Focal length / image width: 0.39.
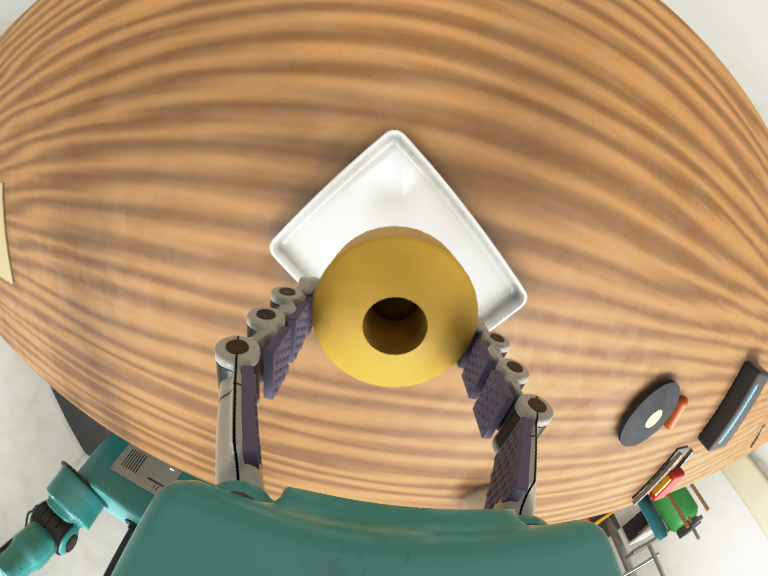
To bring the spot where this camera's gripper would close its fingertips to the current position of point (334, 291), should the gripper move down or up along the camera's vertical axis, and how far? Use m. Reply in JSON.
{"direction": "up", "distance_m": 0.018}

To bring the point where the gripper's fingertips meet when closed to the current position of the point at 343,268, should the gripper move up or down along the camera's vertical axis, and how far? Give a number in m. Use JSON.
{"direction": "up", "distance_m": 0.027}

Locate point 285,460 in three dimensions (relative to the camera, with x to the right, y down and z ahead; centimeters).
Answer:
(-13.7, 23.9, 35.4)

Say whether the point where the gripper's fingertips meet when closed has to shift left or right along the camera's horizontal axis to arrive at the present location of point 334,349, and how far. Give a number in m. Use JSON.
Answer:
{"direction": "left", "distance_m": 0.026}

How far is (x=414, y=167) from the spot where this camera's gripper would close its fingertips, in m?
0.138

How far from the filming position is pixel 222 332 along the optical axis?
0.285m

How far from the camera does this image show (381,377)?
0.141 metres

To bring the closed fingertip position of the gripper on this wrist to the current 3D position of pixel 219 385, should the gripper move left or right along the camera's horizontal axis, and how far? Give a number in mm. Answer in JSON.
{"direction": "left", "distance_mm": 56}

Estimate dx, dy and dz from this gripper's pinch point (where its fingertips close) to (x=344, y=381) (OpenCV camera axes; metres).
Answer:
(-0.044, 0.077, 0.151)

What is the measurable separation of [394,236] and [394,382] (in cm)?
7.0

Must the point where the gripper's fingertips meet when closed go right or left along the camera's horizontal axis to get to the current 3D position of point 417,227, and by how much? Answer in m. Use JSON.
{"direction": "right", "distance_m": 0.024}

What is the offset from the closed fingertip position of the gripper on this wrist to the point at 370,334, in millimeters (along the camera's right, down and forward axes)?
(-9, 2, -10)

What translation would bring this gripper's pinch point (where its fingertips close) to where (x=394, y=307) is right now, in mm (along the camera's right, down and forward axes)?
(3, -9, 13)

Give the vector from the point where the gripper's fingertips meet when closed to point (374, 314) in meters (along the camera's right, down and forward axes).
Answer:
(-0.008, -0.005, 0.012)

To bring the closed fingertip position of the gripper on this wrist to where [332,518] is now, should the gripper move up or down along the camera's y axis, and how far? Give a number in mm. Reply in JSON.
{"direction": "down", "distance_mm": 16}

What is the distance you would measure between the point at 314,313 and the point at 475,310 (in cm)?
7.2

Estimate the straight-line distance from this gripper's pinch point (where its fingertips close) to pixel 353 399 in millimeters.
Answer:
191

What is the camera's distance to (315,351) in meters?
0.287

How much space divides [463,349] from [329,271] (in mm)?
71

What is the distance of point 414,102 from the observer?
8.16 inches
